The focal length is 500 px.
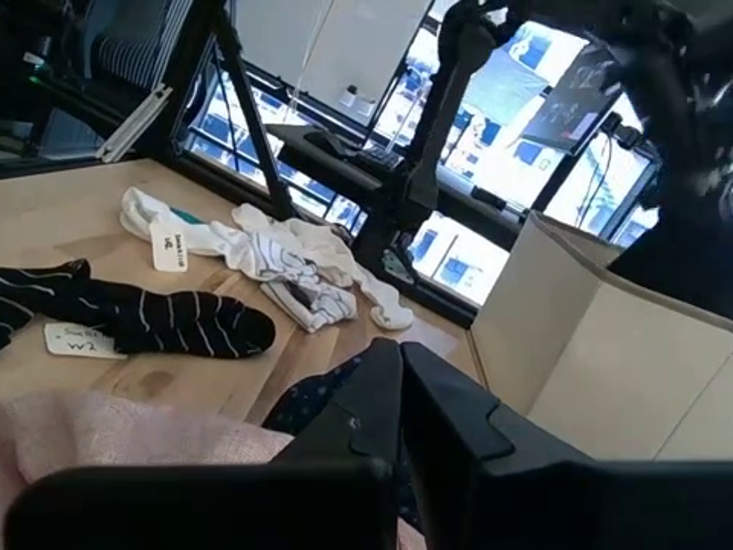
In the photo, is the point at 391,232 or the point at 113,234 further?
the point at 391,232

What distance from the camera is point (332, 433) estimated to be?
0.213 ft

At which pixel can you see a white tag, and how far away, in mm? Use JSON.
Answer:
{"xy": [74, 339], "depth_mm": 329}

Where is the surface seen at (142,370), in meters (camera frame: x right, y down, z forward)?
(-0.156, 0.067, 0.343)

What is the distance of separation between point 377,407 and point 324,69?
3.646 meters

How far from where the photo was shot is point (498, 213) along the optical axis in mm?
1162

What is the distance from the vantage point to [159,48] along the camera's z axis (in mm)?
2537

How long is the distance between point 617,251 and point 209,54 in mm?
639

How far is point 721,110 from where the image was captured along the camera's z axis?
18.73 inches

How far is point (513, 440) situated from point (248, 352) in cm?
37.6

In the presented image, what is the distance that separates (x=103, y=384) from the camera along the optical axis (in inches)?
12.33

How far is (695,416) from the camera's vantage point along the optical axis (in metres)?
0.463

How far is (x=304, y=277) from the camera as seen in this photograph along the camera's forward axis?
0.567 m

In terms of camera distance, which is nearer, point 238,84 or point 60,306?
point 60,306

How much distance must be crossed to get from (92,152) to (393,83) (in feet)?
9.700

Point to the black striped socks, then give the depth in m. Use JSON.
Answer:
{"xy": [48, 307], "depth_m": 0.336}

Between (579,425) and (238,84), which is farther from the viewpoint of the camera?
(238,84)

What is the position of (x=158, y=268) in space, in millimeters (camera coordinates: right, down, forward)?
(-200, -7, 471)

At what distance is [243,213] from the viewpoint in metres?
0.711
